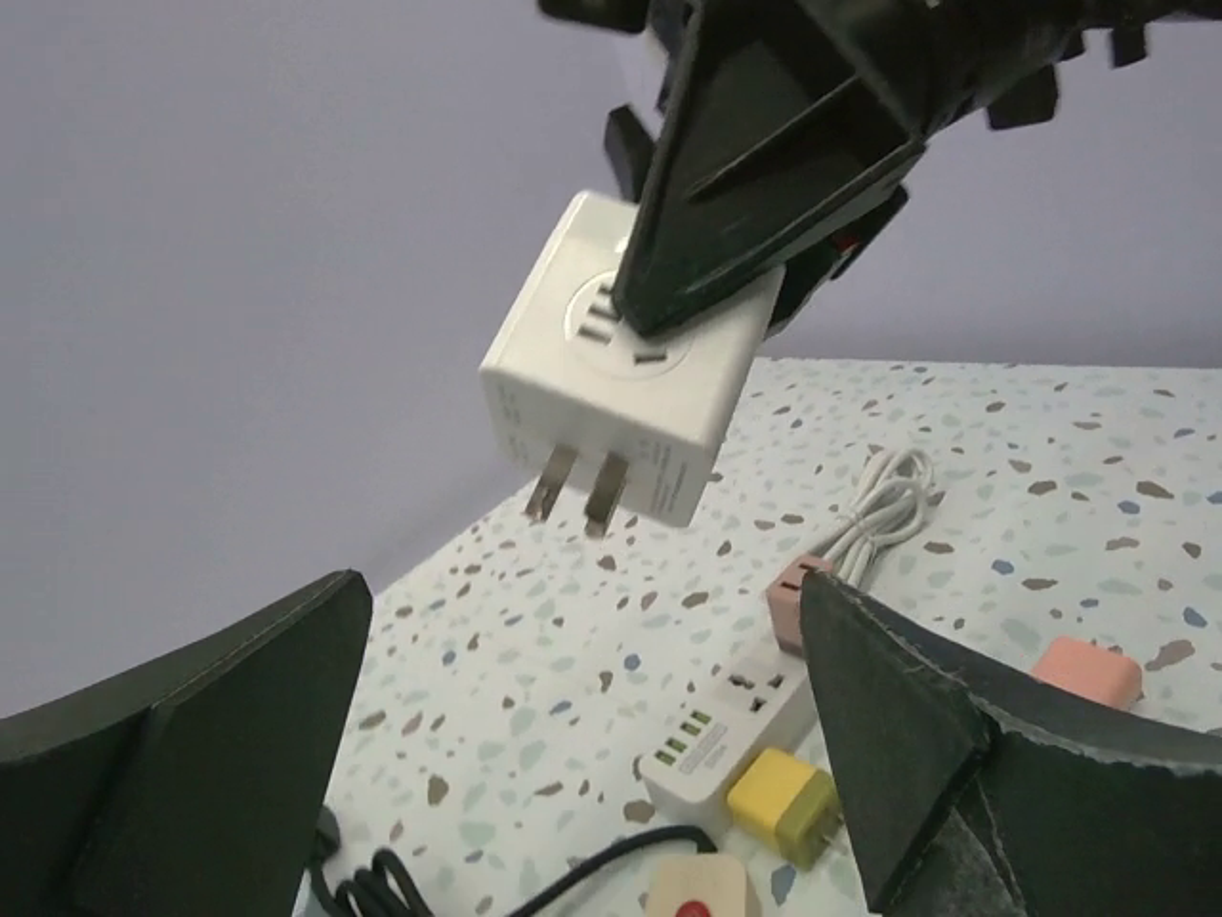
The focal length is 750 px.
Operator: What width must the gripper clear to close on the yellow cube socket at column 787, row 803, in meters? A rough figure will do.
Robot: 0.05 meters
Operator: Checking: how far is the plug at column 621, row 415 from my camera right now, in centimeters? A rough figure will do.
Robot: 17 centimeters
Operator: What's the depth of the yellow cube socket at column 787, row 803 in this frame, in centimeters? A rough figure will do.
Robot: 35 centimeters
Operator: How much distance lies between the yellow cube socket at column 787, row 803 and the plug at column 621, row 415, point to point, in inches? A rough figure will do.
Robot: 10 inches
